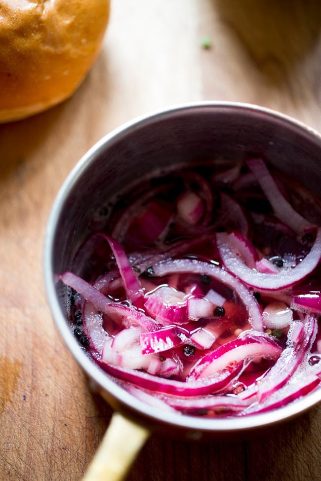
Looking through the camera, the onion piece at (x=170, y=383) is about 32.4 cm away.
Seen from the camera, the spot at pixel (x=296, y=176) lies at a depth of 36.5 cm.
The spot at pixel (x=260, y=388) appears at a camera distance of 32.2 cm.
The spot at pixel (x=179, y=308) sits 34.6 cm from the camera.
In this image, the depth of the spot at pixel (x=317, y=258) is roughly 35.2 cm.
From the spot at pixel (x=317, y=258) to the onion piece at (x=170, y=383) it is 8.9 cm.
